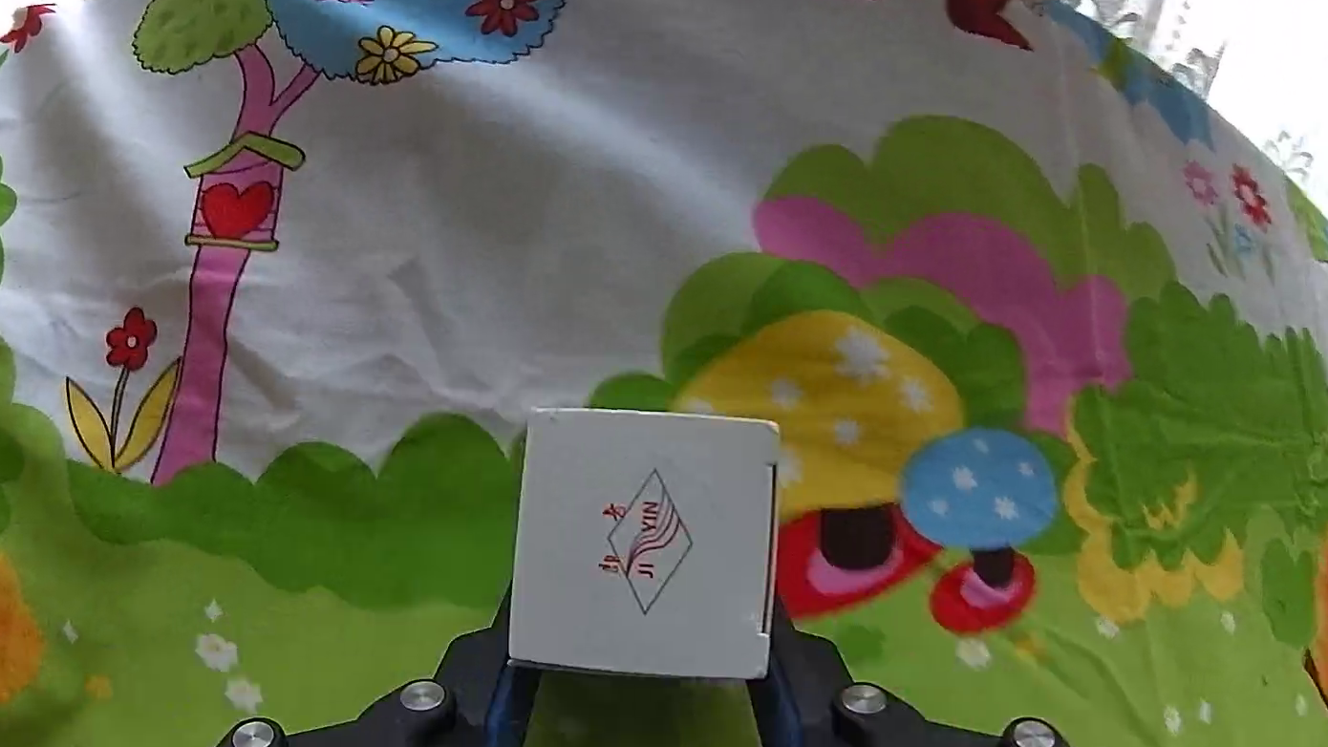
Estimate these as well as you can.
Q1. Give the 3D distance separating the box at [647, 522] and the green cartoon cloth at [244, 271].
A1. 13.6 cm

